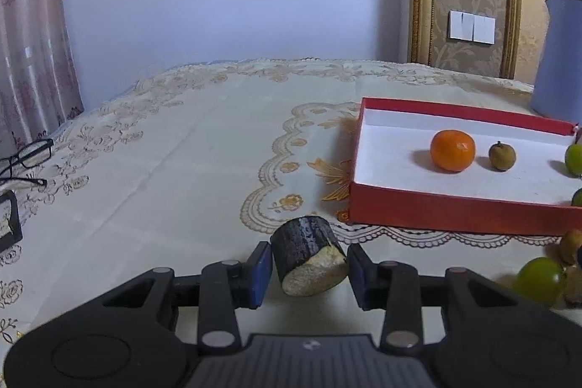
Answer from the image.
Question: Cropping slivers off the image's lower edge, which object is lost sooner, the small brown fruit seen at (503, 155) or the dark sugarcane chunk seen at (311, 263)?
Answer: the dark sugarcane chunk

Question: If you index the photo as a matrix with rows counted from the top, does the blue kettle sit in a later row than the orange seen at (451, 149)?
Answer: no

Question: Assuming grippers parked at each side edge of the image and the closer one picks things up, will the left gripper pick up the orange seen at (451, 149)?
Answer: no

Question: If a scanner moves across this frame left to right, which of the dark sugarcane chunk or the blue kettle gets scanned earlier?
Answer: the dark sugarcane chunk

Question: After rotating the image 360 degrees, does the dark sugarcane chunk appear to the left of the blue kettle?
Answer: yes

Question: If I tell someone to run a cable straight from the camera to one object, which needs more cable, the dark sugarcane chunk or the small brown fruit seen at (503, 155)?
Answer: the small brown fruit

